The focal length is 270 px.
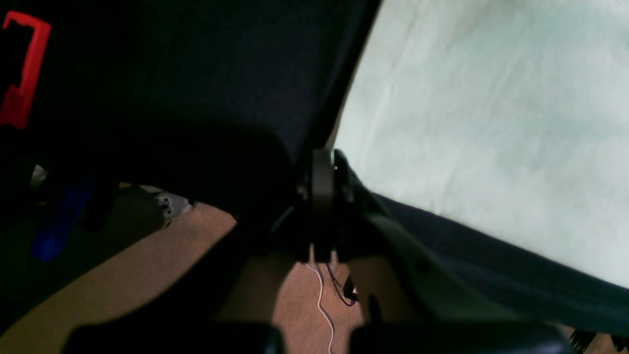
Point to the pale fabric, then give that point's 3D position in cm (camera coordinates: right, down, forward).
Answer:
(482, 128), at (7.9, -2.5, 13.0)

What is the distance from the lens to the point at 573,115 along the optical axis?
0.127m

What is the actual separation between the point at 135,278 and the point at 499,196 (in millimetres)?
1207

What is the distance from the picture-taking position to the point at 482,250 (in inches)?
5.64

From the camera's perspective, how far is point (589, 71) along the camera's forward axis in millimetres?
123

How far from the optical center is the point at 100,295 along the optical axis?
3.314 ft

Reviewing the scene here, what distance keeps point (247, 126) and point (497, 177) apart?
12.8 cm

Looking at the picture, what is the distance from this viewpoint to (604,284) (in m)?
0.145

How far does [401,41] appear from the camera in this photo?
0.399 ft

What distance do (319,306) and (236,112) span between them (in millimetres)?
1018

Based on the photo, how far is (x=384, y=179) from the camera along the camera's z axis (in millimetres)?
135

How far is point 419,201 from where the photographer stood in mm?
138

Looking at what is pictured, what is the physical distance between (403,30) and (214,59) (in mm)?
88

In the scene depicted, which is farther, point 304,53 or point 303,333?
point 303,333

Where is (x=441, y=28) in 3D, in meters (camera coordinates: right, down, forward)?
(0.055, -0.068, 0.120)

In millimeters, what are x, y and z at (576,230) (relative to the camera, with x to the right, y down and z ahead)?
(136, 27, 140)

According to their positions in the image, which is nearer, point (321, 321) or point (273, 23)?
point (273, 23)
